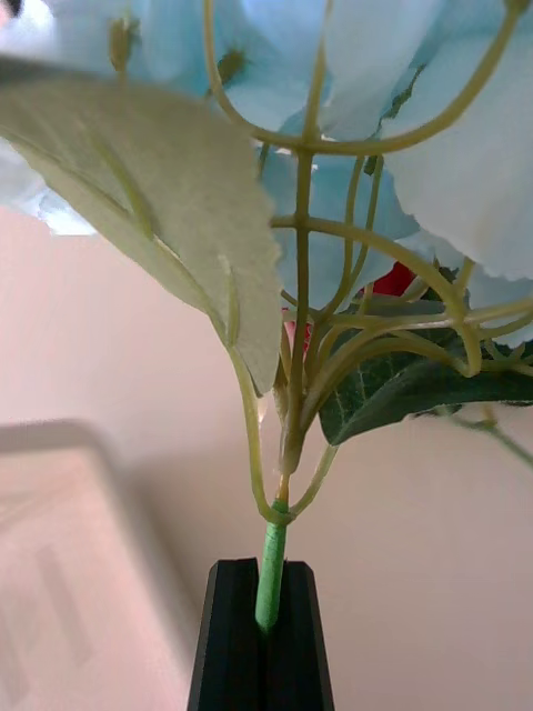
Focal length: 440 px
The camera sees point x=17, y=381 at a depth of 31.4 cm.
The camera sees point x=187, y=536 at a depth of 27.9 cm.
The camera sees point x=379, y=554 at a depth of 26.3 cm.
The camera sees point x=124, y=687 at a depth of 25.8 cm.
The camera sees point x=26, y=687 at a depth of 26.6 cm.
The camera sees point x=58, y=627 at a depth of 26.8 cm.
